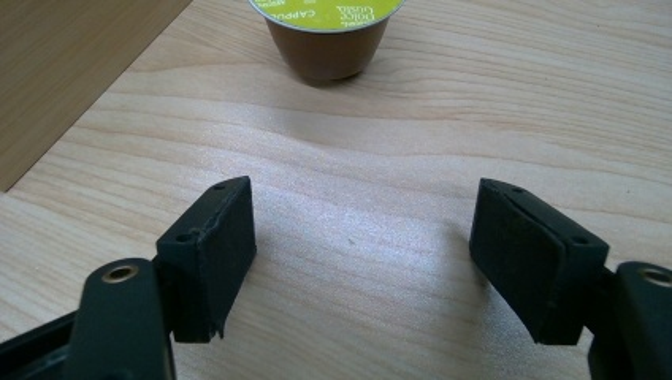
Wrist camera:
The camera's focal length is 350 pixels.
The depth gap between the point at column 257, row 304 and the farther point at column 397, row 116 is 0.03 meters.
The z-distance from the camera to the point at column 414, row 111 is 0.13 meters.
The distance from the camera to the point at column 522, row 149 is 0.12 meters.
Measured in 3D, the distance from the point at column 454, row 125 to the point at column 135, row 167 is 0.11 meters.
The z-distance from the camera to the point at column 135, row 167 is 0.12 meters.
